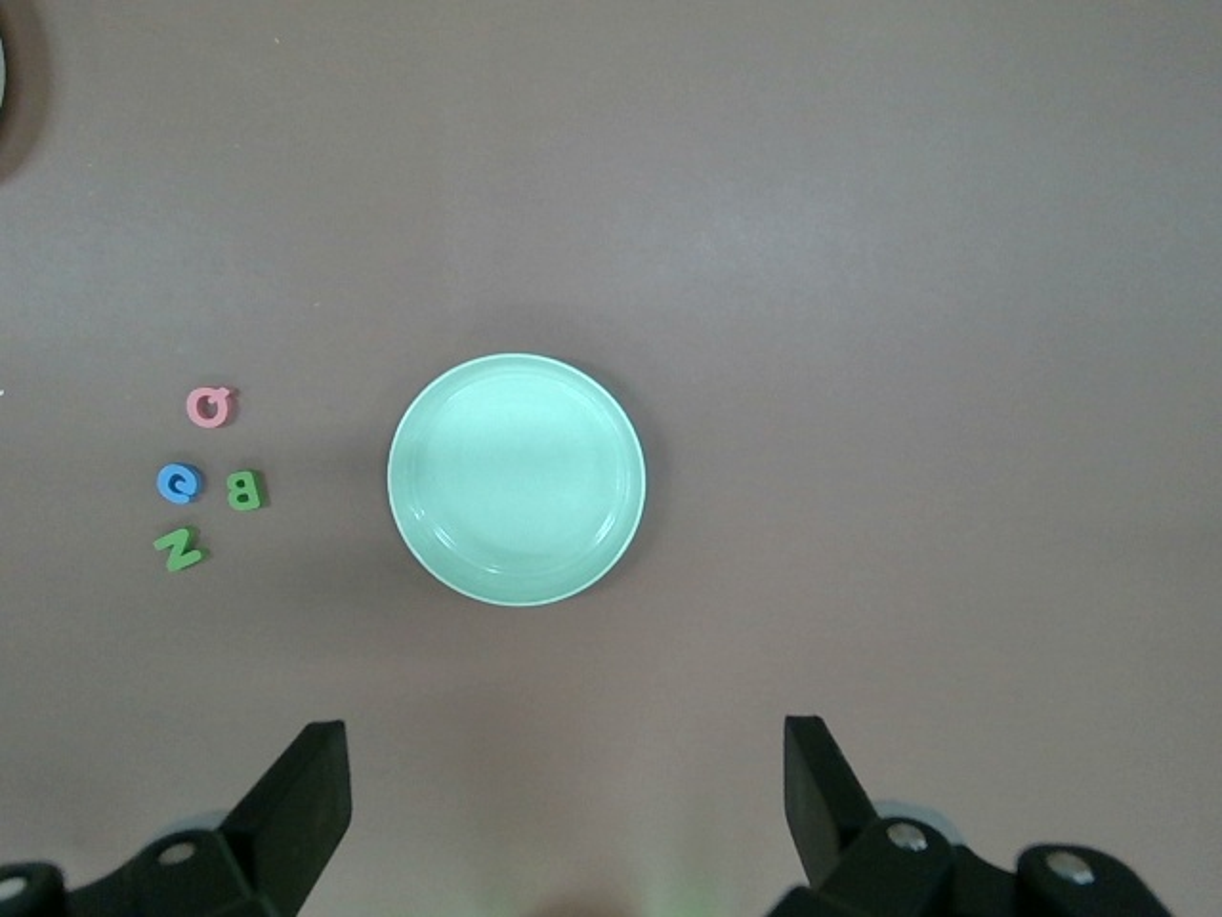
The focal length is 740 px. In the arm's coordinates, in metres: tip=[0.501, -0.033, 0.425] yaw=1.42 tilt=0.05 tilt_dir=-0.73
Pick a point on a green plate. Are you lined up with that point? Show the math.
Green plate: pixel (518, 480)
Spot straight below the gripper: (611, 451)
Error right in the image: about -0.073 m
Error up in the image: about -0.023 m
Image right, in the arm's axes = (cos(yaw), sin(yaw)) = (cos(1.42), sin(1.42)) = (0.150, 0.989)
Image up, in the arm's axes = (-sin(yaw), cos(yaw)) = (-0.989, 0.150)
Move = error right * image right + error up * image up = -0.073 * (0.150, 0.989) + (-0.023) * (-0.989, 0.150) = (0.012, -0.076) m
Goal = tip + move = (0.501, -0.033) + (0.012, -0.076) = (0.513, -0.109) m
Length of the move = sqrt(0.012^2 + (-0.076)^2) = 0.077 m
Lined up (within 0.02 m)? 0.077 >= 0.02, so no
